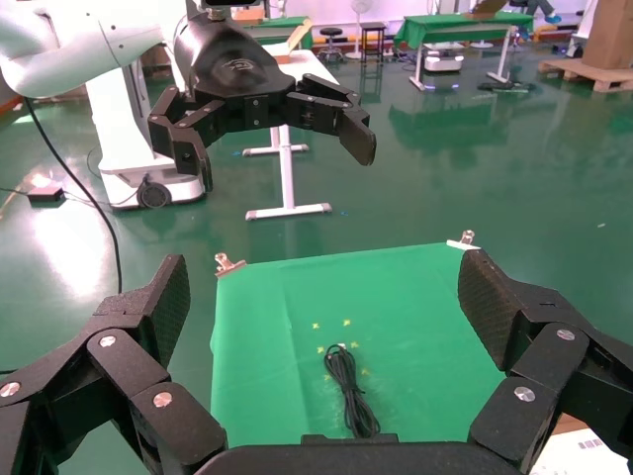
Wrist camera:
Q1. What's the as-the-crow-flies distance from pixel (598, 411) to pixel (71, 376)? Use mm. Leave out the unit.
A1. 118

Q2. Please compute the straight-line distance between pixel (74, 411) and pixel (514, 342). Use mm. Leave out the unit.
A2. 110

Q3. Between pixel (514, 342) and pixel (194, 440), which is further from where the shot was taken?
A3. pixel (514, 342)

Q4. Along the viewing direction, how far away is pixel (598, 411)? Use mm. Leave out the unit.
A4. 98

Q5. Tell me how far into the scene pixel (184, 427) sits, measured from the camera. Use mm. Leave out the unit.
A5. 75

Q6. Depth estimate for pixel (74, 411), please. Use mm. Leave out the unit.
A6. 91

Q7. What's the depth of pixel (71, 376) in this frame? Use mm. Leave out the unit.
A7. 94

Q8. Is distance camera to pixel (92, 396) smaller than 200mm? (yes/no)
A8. Yes

